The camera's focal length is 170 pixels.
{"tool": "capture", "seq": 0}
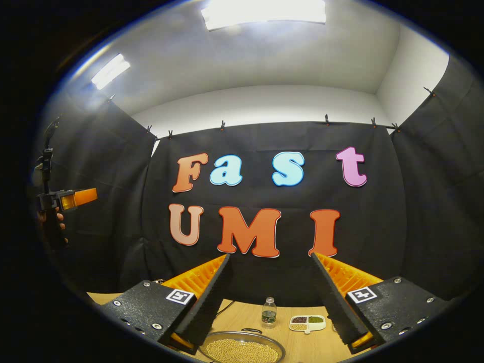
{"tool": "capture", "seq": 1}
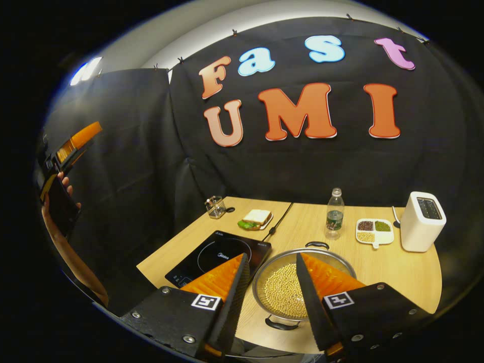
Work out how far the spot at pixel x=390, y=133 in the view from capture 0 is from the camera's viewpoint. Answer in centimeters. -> about 63.8 cm
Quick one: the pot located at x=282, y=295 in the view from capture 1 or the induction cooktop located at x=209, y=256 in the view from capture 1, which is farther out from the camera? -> the induction cooktop
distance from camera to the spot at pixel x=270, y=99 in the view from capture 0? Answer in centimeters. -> about 168.1 cm
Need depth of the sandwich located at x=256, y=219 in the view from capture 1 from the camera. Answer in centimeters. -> about 70.1 cm
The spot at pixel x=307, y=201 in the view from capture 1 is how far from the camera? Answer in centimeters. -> about 83.1 cm
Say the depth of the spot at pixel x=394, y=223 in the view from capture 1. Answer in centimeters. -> about 42.4 cm
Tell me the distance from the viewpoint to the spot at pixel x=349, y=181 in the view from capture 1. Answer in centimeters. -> about 65.7 cm
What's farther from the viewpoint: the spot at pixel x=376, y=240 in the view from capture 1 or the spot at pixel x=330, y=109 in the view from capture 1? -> the spot at pixel x=330, y=109 in the view from capture 1
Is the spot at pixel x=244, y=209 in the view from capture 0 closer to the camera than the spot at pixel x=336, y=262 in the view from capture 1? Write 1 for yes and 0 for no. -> 0
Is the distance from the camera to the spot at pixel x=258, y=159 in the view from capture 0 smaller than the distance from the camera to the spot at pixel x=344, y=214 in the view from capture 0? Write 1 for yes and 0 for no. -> 0
